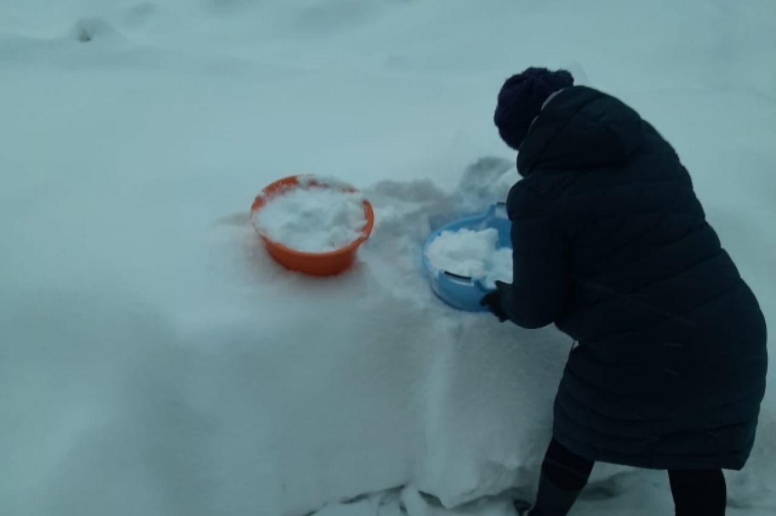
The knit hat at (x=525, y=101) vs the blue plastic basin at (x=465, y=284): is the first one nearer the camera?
yes
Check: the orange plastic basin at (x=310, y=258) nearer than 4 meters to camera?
yes
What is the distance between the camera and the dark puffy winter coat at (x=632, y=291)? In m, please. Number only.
2.09
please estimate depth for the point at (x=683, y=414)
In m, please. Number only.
2.14
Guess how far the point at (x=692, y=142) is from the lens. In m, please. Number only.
3.50
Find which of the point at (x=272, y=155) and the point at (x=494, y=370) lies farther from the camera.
point at (x=272, y=155)
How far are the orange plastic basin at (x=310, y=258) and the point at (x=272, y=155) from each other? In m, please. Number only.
0.77
